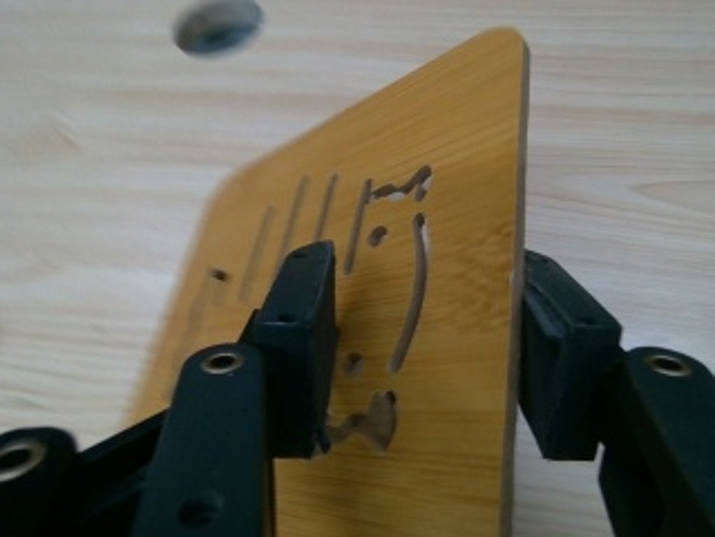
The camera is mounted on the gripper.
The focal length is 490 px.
### I'd like the distance from the camera to the spot at <146, 278>. [cm] Leave out the unit.
19.6

### From the camera's point of view, is the spot at <617, 309> more than 12 cm away?
yes

### What depth would a depth sensor at the camera report for the spot at <124, 397>? [cm] Leave out the unit.
17.4

### Is it more than 8.6 cm from the camera to the spot at <202, 204>?
yes

### Please tell me the depth of the spot at <642, 220> as seen from the camera. [cm] Leave out the unit.
17.8

### Estimate depth: the spot at <45, 63>. [cm] Leave out the unit.
26.9

